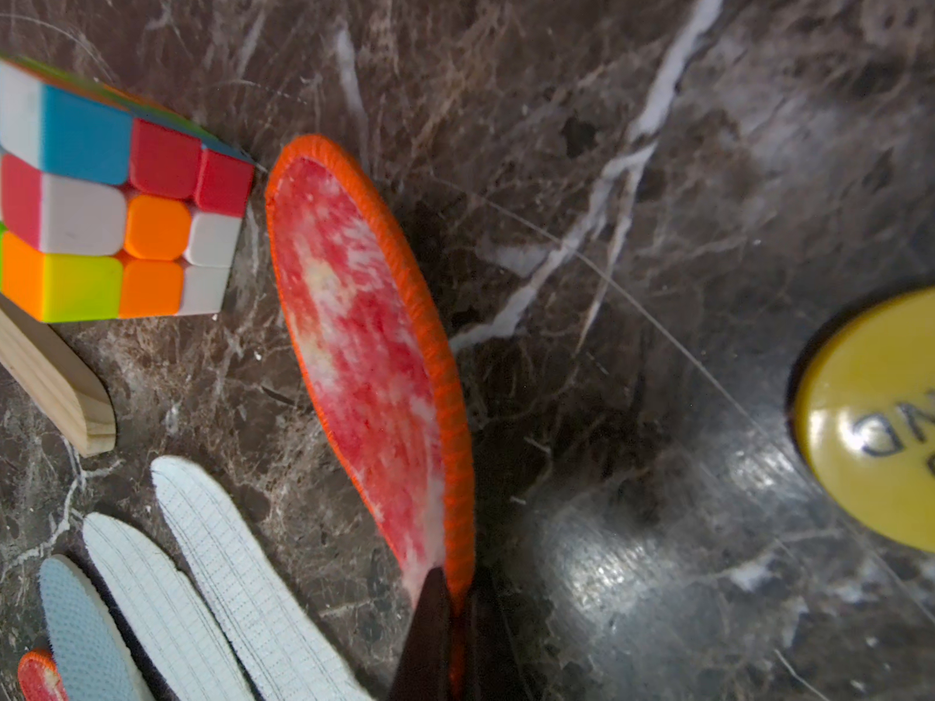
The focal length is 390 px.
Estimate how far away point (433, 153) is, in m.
0.112
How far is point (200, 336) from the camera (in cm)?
16.3
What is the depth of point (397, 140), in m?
0.115
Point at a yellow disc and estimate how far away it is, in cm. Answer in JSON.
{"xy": [907, 392], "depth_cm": 7.7}
